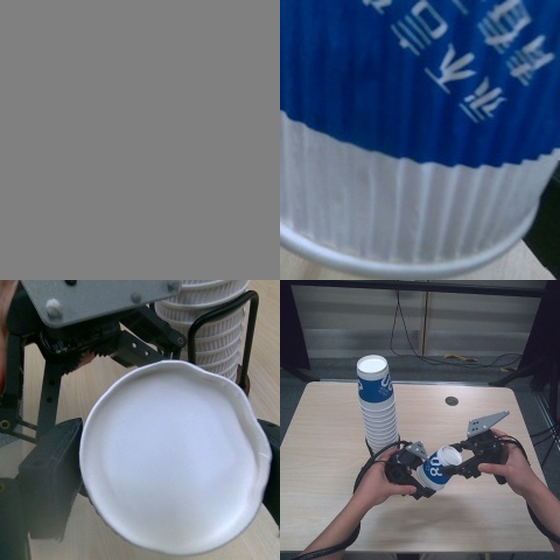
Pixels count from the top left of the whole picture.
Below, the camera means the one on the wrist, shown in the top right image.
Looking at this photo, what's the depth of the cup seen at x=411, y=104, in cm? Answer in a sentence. Seen from the camera, the cup seen at x=411, y=104 lies at a depth of 4.9 centimetres.
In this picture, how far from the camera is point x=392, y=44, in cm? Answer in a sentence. From the viewpoint of this photo, point x=392, y=44 is 4.5 centimetres away.
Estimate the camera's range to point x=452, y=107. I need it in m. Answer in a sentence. Point x=452, y=107 lies at roughly 0.050 metres from the camera.
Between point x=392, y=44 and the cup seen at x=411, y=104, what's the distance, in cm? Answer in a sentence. Measured in 3D, the distance from point x=392, y=44 to the cup seen at x=411, y=104 is 0.9 centimetres.
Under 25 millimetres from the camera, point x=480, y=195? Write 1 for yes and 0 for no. 0
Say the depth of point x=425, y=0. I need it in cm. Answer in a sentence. Relative to the camera, point x=425, y=0 sits at a depth of 4.3 centimetres.
